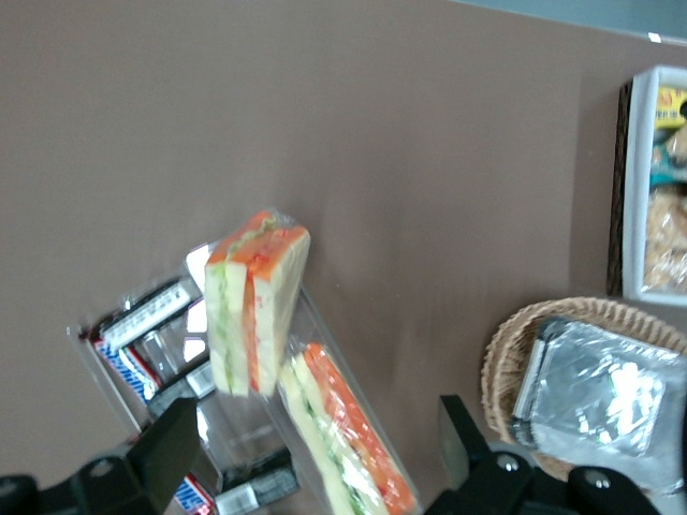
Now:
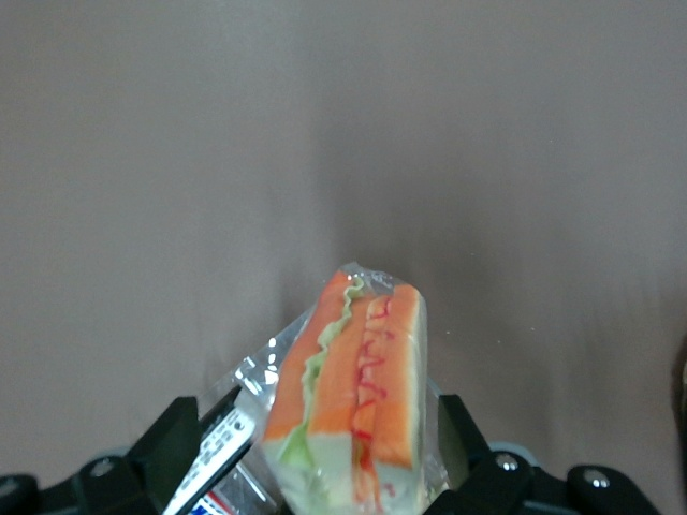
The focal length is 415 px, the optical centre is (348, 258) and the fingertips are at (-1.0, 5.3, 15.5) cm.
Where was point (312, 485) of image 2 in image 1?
[222, 296]
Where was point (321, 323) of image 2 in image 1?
[245, 230]
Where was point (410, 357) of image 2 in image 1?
[289, 255]
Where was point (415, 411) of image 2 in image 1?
[280, 269]
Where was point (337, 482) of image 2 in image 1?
[235, 294]
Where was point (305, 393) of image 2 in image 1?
[229, 257]
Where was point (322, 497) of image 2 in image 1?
[226, 307]
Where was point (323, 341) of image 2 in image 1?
[243, 238]
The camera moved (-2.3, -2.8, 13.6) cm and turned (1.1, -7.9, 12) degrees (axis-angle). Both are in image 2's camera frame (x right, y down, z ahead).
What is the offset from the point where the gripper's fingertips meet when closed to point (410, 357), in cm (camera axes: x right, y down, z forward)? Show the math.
Match in image 1: (289, 255)
Lens distortion: small
Without the rotation = (289, 255) rotated by (-1.1, 7.9, -12) degrees = (348, 269)
Disparity in y = 269 − 357 = -88 px
Pixels from centre = 269 − 258 = 11 px
Depth = (focal length × move down − pixels from centre × move ahead) / disparity = (415 × (-2.8) − 11 × 13.6) / (-88) = (-1162 − 149.6) / (-88) = -1311.6 / (-88) = 14.9 cm
Right of the camera = (x − centre x) × depth / focal length = (410 − 348) × 14.9 / 415 = 2.2 cm
Down from the camera = (y − centre y) × depth / focal length = (357 − 258) × 14.9 / 415 = 3.6 cm
Offset = (right, down, depth) − fingertips = (2.2, 3.6, 14.9) − (-1.0, 5.3, 15.5) = (3.2, -1.7, -0.6) cm
Between the fingers? maybe
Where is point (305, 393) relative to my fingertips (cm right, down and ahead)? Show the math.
Match in image 1: (229, 257)
Lens distortion: small
Without the rotation = (229, 257) rotated by (-1.1, 7.9, -12) degrees = (292, 283)
Disparity in y = 283 − 393 = -110 px
Pixels from centre = 283 − 258 = 25 px
Depth = (focal length × move down − pixels from centre × move ahead) / disparity = (415 × (-2.8) − 25 × 13.6) / (-110) = (-1162 − 340) / (-110) = -1502 / (-110) = 13.7 cm
Right of the camera = (x − centre x) × depth / focal length = (305 − 348) × 13.7 / 415 = -1.4 cm
Down from the camera = (y − centre y) × depth / focal length = (393 − 258) × 13.7 / 415 = 4.5 cm
Offset = (right, down, depth) − fingertips = (-1.4, 4.5, 13.7) − (-1.0, 5.3, 15.5) = (-0.4, -0.8, -1.8) cm
Between the fingers? maybe
